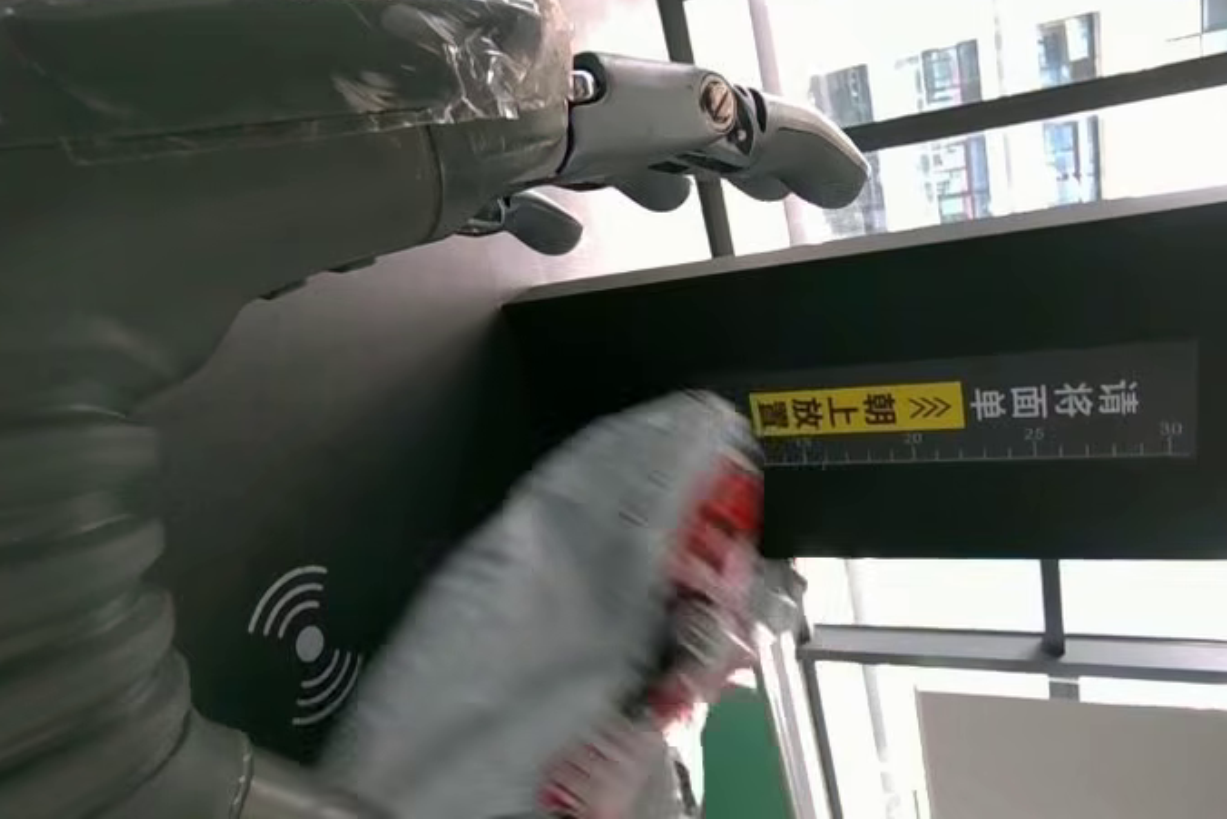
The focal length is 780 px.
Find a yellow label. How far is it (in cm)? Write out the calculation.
Location: (904, 405)
Endpoints: (752, 415), (964, 405)
Apparent size = sqrt((964 - 752)^2 + (415 - 405)^2) = 212 px
Real size: about 9.1 cm
Depth = focal length * real size / apparent size = 780 * 9.1 / 212 = 33.5 cm
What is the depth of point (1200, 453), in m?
0.29
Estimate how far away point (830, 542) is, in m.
0.36
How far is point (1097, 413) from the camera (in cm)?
30.2
